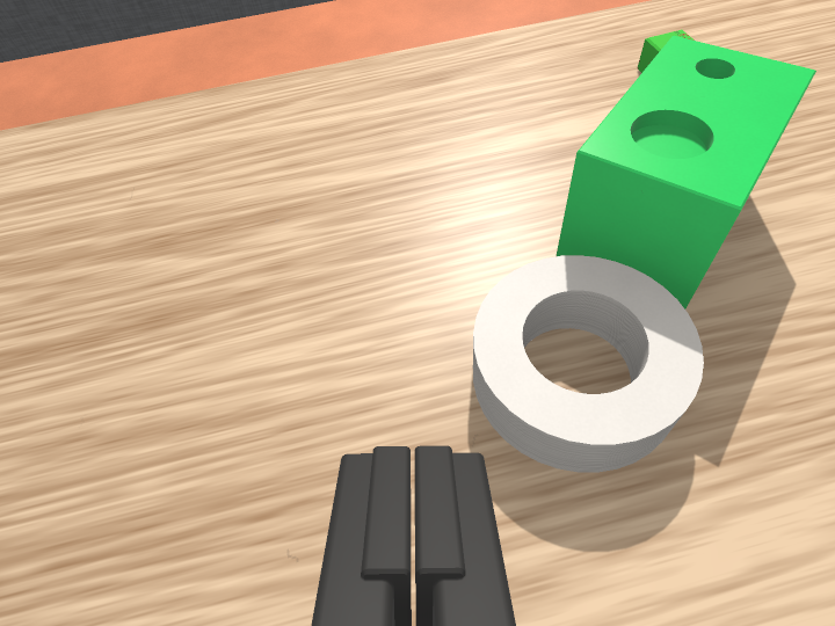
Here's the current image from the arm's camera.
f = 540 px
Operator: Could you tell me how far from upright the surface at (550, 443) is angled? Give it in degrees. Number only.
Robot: 0
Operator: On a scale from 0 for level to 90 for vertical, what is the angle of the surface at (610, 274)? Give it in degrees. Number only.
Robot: 0
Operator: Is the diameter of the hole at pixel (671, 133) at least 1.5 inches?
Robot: No.
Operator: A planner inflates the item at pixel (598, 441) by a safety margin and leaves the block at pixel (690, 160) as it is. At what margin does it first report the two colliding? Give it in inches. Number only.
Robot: 0.2
